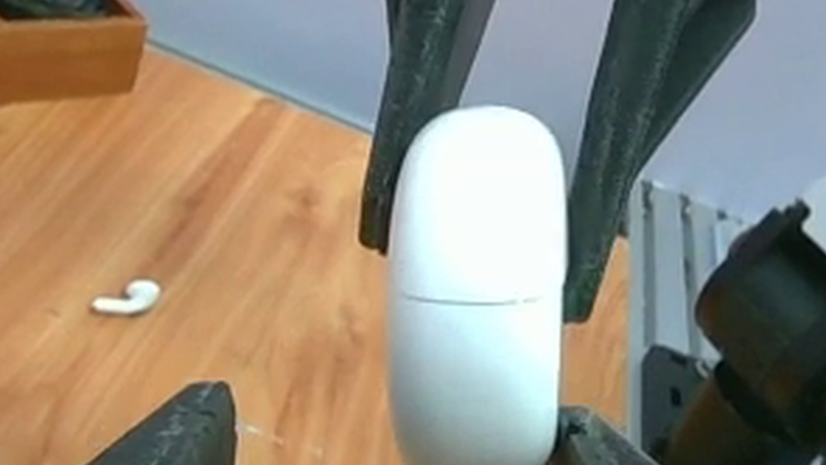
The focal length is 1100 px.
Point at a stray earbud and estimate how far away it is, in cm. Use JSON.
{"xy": [141, 295], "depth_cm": 51.7}
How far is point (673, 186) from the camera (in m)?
0.808
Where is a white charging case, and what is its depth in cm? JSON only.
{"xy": [477, 233], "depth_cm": 12.1}
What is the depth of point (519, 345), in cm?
12.1
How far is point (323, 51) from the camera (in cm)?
80.3
